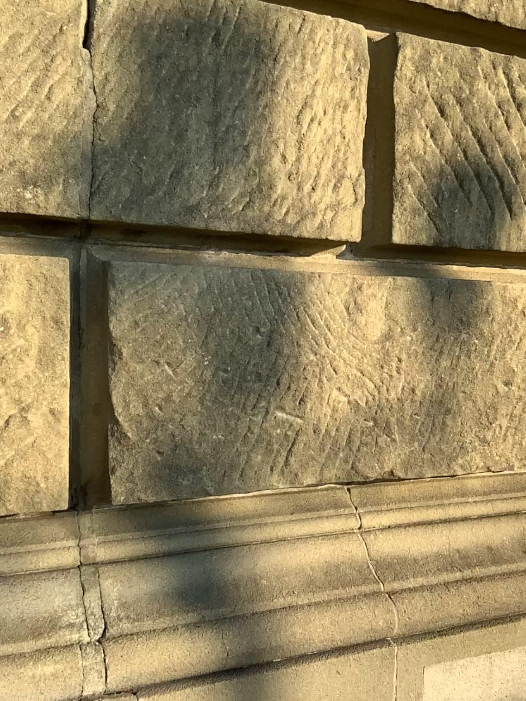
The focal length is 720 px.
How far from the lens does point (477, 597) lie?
5.13 ft

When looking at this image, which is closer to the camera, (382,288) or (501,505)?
(382,288)

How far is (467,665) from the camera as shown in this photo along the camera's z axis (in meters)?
1.55

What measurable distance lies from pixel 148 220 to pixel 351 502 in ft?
2.51

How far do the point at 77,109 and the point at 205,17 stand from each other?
1.00ft

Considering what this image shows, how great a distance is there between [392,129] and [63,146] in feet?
2.26

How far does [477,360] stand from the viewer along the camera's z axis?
5.43 ft

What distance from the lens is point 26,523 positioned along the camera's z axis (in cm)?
132

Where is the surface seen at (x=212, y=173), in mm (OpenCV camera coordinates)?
(-94, -331, 1356)

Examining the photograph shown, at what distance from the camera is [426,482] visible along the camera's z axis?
1707 mm

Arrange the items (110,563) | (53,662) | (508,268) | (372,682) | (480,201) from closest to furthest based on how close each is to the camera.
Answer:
(53,662) → (110,563) → (372,682) → (480,201) → (508,268)

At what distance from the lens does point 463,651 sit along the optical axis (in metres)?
1.55

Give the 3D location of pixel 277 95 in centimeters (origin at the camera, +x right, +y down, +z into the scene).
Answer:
(3, -50, 141)

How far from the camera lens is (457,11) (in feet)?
5.20

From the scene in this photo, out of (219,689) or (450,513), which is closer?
(219,689)

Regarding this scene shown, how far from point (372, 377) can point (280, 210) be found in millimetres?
401

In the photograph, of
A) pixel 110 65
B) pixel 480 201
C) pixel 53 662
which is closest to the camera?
pixel 53 662

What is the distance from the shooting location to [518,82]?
1.65m

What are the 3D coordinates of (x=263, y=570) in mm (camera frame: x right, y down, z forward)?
(1, 436, 1433)

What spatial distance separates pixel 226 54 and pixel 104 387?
66cm

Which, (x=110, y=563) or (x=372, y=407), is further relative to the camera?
(x=372, y=407)

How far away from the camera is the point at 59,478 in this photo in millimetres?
1327

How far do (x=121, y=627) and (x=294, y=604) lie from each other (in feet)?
1.10
